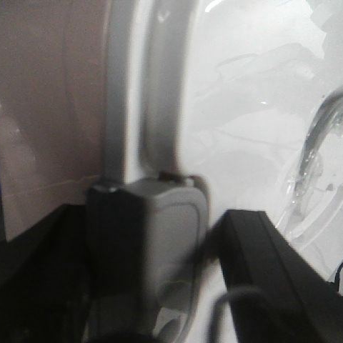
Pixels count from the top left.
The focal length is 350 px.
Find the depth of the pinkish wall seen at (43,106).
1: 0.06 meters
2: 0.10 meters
2: 0.10 meters
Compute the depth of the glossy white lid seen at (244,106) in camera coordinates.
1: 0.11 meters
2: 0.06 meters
1: 0.11 meters
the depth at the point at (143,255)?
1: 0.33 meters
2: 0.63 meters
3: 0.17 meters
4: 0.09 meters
4: 0.09 meters
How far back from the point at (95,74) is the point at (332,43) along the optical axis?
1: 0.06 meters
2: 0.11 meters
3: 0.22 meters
1: 0.06 meters
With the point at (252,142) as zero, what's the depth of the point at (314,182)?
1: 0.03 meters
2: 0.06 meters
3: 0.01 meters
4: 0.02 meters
2: 0.06 meters
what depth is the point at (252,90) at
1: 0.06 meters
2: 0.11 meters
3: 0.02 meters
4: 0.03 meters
2: 0.11 meters
